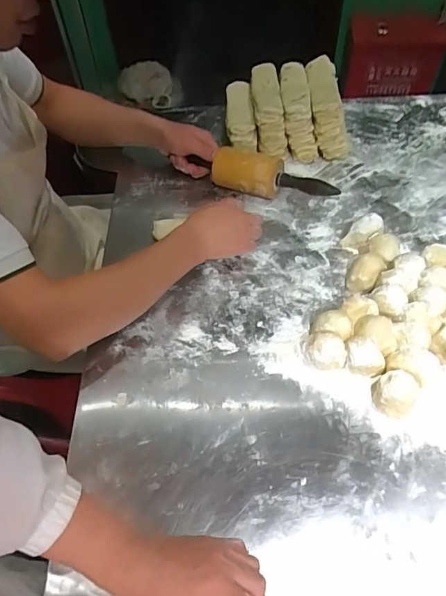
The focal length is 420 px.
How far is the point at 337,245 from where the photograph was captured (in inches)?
28.73

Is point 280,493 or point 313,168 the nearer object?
point 280,493

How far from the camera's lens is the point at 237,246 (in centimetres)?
68.6

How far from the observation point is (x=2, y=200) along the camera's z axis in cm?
64.5

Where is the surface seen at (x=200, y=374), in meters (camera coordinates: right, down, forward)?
(-0.031, 0.111, 0.597)

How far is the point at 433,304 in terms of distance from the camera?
59.0 centimetres

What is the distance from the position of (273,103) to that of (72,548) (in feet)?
2.566

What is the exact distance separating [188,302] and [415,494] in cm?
41.3

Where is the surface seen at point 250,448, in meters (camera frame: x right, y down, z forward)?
(0.036, 0.195, 0.530)

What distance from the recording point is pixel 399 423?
0.542 m

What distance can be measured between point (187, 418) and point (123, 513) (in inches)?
5.46

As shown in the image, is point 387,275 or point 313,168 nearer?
point 387,275

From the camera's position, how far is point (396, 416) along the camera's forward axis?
54.4 centimetres

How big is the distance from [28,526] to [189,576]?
14.1 cm

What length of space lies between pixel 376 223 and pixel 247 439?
0.409 metres

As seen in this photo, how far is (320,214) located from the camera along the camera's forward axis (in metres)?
0.783

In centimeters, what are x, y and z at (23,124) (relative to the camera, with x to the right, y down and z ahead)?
(-31.3, -26.9, 69.2)

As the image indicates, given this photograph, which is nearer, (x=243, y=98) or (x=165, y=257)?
(x=165, y=257)

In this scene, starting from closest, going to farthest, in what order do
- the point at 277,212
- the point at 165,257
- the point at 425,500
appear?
1. the point at 425,500
2. the point at 165,257
3. the point at 277,212

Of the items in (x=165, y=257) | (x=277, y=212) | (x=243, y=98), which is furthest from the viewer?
(x=243, y=98)

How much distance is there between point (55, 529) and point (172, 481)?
0.197 m

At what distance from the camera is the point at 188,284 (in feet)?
2.291

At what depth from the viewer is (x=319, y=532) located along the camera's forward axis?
47.1 cm
